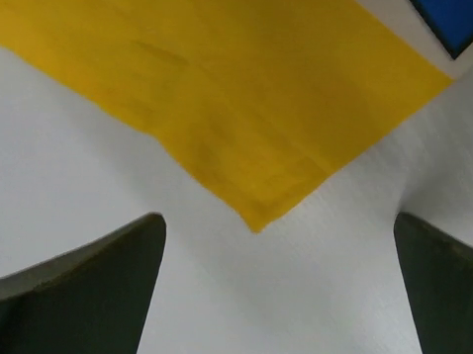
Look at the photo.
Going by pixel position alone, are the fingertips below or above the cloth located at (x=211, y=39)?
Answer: The fingertips appear below the cloth located at (x=211, y=39) in the camera image.
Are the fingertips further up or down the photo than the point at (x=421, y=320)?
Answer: In the photo, the fingertips appear further up.
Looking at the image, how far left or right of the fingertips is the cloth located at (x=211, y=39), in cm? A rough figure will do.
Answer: Seen from the wrist camera, the cloth located at (x=211, y=39) is offset from the fingertips by 2 cm to the left.
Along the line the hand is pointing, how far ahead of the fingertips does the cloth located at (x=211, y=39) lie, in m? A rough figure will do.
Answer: The forward distance from the fingertips along the gripper's axis to the cloth located at (x=211, y=39) is 0.03 m.
